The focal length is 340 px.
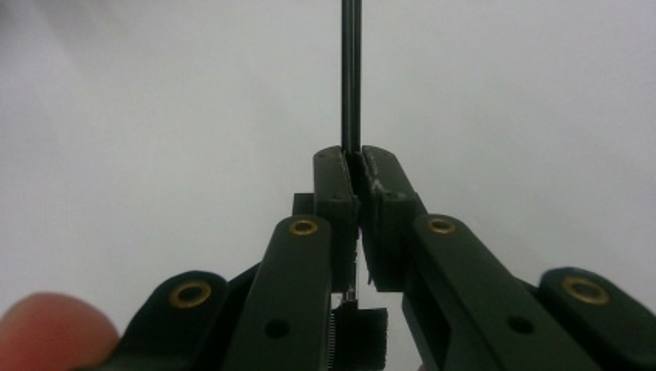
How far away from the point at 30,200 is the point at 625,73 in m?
0.360

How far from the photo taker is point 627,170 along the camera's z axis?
171 millimetres

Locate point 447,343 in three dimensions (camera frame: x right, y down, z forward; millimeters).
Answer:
(23, 31, 64)

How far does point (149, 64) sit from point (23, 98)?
3.54 inches

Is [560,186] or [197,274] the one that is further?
[560,186]

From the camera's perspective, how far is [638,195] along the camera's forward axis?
6.50 inches

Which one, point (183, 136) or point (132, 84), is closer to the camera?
point (183, 136)

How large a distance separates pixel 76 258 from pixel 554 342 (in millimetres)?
214

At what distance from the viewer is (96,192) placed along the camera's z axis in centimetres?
19.6

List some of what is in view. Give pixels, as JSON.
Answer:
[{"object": "rod", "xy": [350, 76]}]

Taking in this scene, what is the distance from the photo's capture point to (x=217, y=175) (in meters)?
0.193

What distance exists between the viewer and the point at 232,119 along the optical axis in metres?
0.209

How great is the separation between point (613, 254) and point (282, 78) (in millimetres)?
202

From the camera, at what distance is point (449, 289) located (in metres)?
0.058

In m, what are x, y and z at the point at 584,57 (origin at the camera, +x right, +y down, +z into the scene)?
(0.157, -0.078, 0.205)

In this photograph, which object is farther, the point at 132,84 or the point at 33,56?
the point at 33,56

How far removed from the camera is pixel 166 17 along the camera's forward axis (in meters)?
0.256

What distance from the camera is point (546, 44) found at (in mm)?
212
